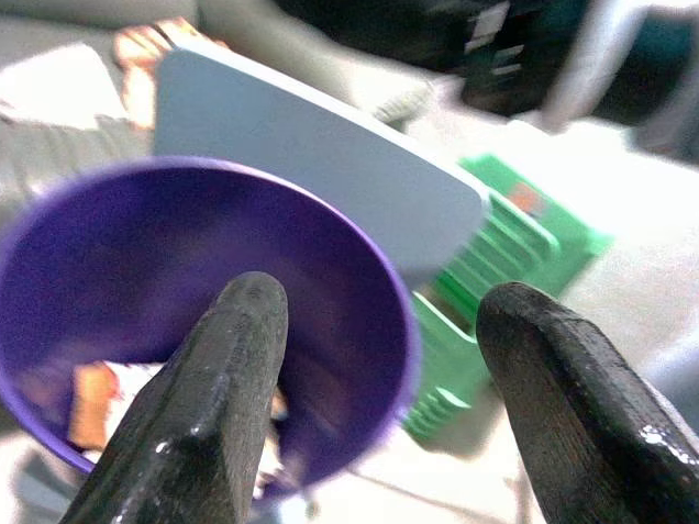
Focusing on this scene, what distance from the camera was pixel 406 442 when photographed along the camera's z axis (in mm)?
965

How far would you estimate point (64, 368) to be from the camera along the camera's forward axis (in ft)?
1.266

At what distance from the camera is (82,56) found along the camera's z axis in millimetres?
709

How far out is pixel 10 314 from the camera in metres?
0.255

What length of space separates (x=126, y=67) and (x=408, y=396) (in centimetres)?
71.4

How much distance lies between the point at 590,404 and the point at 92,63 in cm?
86.0

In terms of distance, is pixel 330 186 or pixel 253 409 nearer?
pixel 253 409

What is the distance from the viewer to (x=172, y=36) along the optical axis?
828 mm

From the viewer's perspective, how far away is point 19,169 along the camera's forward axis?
49.8 centimetres

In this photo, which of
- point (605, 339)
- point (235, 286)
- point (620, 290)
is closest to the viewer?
point (605, 339)

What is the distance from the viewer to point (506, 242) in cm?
74.7

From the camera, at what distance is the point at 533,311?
3.24 inches

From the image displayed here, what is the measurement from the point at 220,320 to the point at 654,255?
101.8 cm

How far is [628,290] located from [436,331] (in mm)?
427

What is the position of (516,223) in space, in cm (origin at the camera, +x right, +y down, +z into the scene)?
(27.4, -6.4, 72.9)

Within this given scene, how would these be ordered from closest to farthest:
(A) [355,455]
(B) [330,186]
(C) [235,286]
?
(C) [235,286]
(A) [355,455]
(B) [330,186]

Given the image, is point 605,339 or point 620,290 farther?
point 620,290

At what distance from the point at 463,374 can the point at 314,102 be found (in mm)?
609

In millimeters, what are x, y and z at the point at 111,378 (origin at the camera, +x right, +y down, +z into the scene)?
(-240, 117, 447)

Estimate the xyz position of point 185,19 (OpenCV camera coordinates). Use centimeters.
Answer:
(-34.3, -50.8, 92.1)

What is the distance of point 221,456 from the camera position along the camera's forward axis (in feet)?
0.194

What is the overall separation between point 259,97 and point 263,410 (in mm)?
406

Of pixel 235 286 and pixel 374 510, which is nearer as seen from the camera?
pixel 235 286
